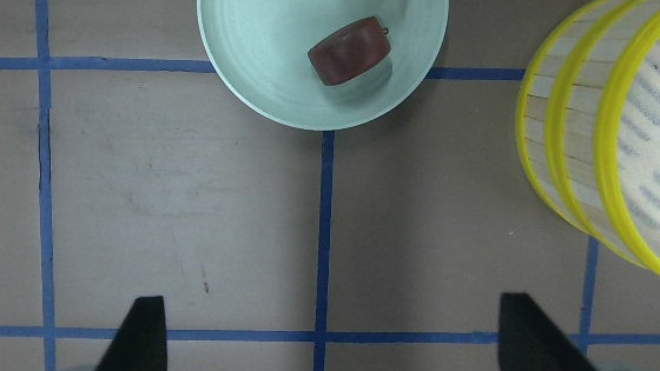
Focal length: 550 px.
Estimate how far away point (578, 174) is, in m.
0.38
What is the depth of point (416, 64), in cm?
44.5
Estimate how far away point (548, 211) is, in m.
0.48
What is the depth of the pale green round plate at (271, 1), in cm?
43.6
